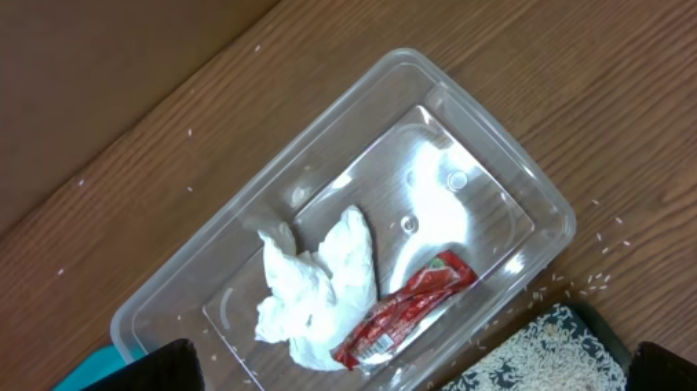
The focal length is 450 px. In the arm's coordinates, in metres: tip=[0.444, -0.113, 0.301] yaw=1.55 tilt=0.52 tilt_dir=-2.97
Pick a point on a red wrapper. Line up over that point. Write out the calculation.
Red wrapper: pixel (445, 277)
Going straight down, the gripper lands at: (451, 269)
Error right in the image ≈ -0.005 m
Error up in the image ≈ -0.007 m
Image right, in the arm's axes = (cos(yaw), sin(yaw)) = (cos(1.55), sin(1.55)) = (0.021, 1.000)
Image up, in the arm's axes = (-sin(yaw), cos(yaw)) = (-1.000, 0.021)
Move = error right × image right + error up × image up = -0.005 × (0.021, 1.000) + (-0.007) × (-1.000, 0.021) = (0.007, -0.005) m
Target = tip + move = (0.444, -0.113) + (0.007, -0.005) = (0.451, -0.118) m
Distance to move = √(0.007² + (-0.005)²) = 0.009 m
Lined up already (within 0.02 m)? 0.009 < 0.02, so yes
